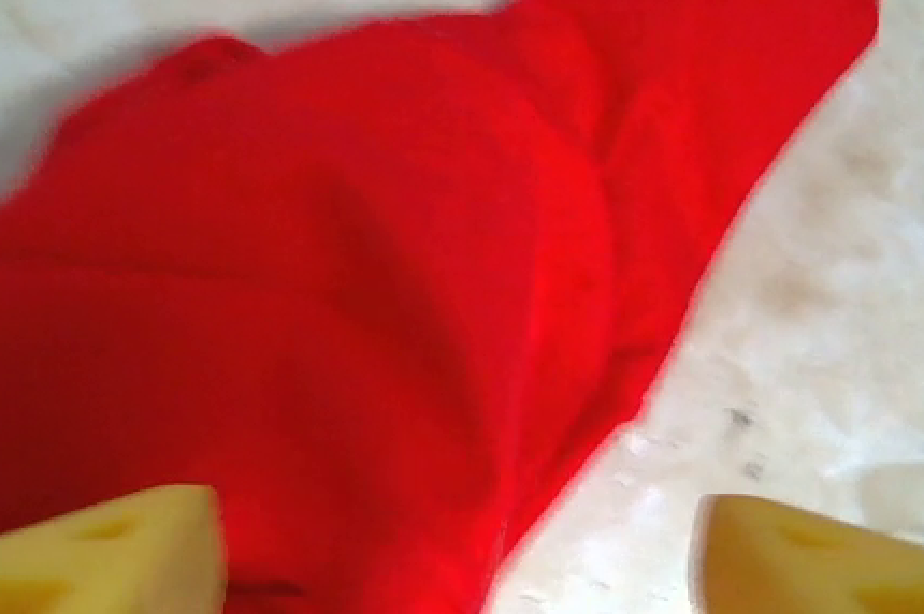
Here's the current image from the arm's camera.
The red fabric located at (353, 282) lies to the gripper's left.
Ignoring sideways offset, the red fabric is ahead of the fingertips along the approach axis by 13.2 cm.
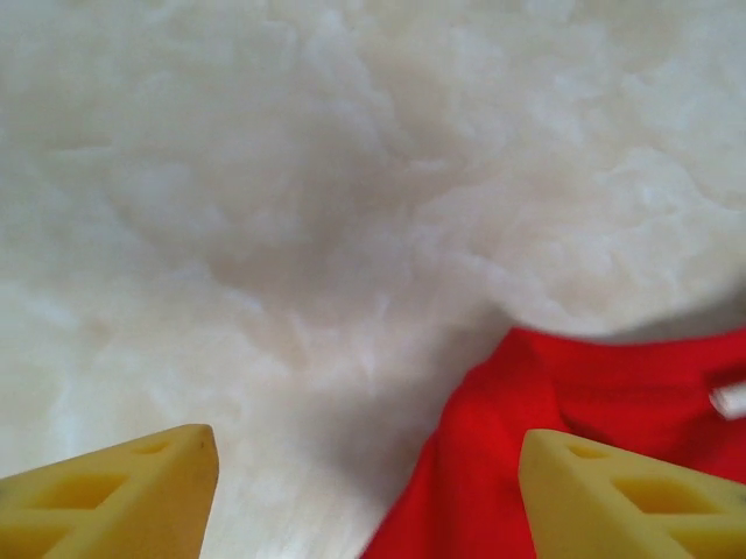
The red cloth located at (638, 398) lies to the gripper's right.
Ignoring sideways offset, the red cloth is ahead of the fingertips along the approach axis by 5.7 cm.
